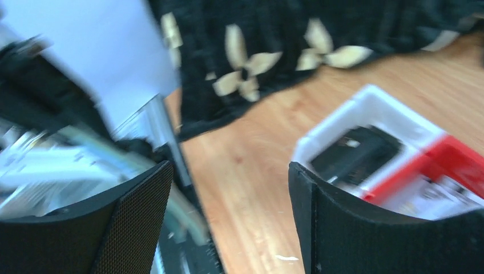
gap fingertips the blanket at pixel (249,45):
0.36 m
